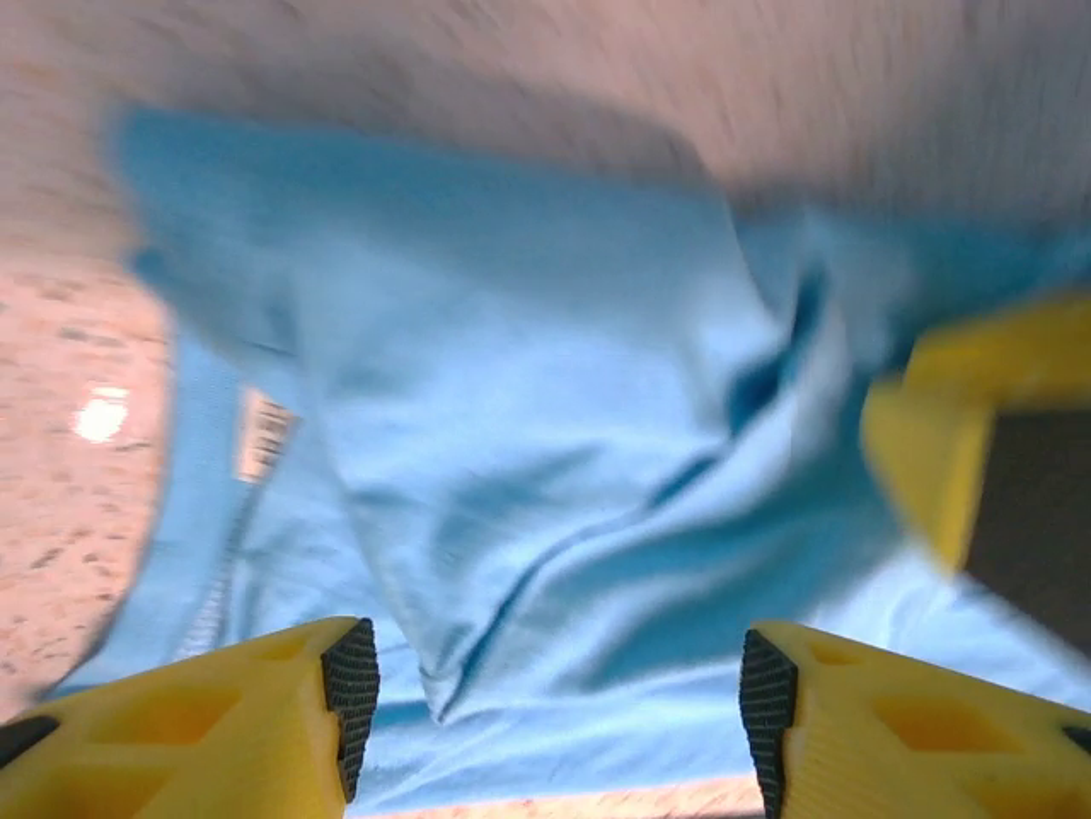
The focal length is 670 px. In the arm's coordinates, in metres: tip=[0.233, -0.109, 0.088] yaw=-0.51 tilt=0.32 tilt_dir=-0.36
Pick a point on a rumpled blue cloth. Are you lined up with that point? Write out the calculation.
Rumpled blue cloth: pixel (512, 391)
Where the gripper would land: (474, 463)
Gap right in the picture ≈ 0.008 m
Gap up in the picture ≈ 0.018 m
Picture right, in the arm's axes = (cos(yaw), sin(yaw)) = (cos(-0.51), sin(-0.51)) = (0.873, -0.488)
Picture up, in the arm's axes = (-sin(yaw), cos(yaw)) = (0.488, 0.873)
Move = gap right × picture right + gap up × picture up = 0.008 × (0.873, -0.488) + 0.018 × (0.488, 0.873) = (0.016, 0.012) m
New position = tip + move = (0.233, -0.109) + (0.016, 0.012) = (0.249, -0.097) m
Distance to move = √(0.016² + 0.012²) = 0.02000 m
Lined up (within 0.02 m)? 0.02000 ≥ 0.02, so no
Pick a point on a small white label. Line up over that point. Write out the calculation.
Small white label: pixel (265, 435)
Where the gripper would land: (474, 463)
Gap right in the picture ≈ -0.044 m
Gap up in the picture ≈ 0.002 m
Picture right, in the arm's axes = (cos(yaw), sin(yaw)) = (cos(-0.51), sin(-0.51)) = (0.873, -0.488)
Picture up, in the arm's axes = (-sin(yaw), cos(yaw)) = (0.488, 0.873)
Move = gap right × picture right + gap up × picture up = -0.044 × (0.873, -0.488) + 0.002 × (0.488, 0.873) = (-0.037, 0.023) m
New position = tip + move = (0.233, -0.109) + (-0.037, 0.023) = (0.196, -0.086) m
Distance to move = √((-0.037)² + 0.023²) = 0.044 m
Lined up before the move (within 0.02 m)? 0.044 ≥ 0.02, so no
